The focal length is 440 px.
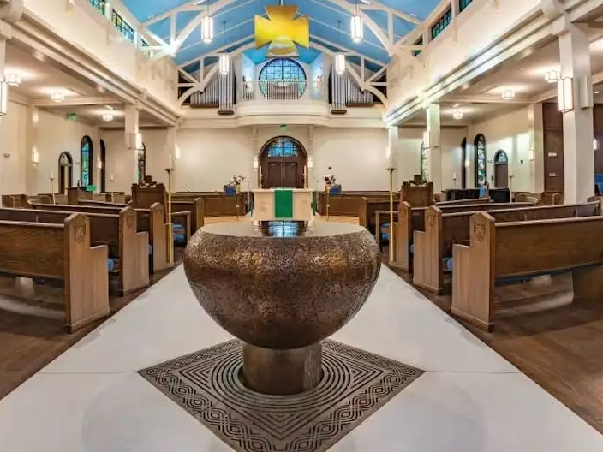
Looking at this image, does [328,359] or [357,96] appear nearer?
[328,359]

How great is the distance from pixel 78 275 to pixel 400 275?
10.9ft

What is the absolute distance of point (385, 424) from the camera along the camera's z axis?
177 cm

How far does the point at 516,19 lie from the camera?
7.18 m

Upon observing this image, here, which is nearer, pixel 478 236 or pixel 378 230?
pixel 478 236

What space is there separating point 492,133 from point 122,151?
1294 cm

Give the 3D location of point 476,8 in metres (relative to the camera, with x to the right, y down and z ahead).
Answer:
(3.27, -4.07, 8.45)

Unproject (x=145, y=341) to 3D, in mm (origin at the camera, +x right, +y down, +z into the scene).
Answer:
(-973, 716, 2705)

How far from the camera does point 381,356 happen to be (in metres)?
2.50

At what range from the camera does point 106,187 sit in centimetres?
1573

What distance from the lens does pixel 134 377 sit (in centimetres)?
216

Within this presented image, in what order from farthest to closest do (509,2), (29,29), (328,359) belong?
(509,2) > (29,29) > (328,359)

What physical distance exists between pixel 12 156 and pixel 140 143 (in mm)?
3053

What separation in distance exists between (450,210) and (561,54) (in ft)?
8.88

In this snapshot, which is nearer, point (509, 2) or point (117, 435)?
point (117, 435)

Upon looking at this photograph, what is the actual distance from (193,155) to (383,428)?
15335mm

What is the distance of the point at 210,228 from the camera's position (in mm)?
2161

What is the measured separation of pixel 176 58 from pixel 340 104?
569cm

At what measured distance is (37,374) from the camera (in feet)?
7.15

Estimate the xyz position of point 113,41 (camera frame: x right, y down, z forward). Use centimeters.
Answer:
(-413, -405, 953)

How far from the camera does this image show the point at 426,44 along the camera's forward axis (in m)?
11.2

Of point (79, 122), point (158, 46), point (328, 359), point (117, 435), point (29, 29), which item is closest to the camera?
point (117, 435)

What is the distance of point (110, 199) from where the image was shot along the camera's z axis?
12.6 meters
